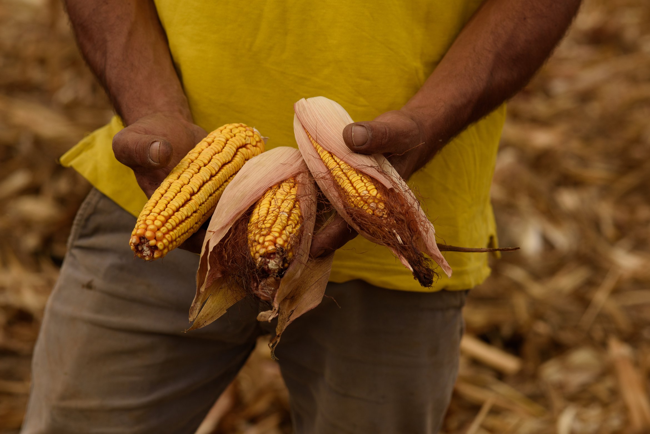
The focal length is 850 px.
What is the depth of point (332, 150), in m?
0.72
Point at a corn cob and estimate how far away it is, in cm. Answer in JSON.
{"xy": [193, 189], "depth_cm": 70.2}
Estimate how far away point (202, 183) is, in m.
0.71
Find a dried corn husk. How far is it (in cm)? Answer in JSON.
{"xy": [230, 213], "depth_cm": 70.7}
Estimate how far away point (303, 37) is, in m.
0.77
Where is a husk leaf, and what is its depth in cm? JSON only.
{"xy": [373, 166], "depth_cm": 69.8}
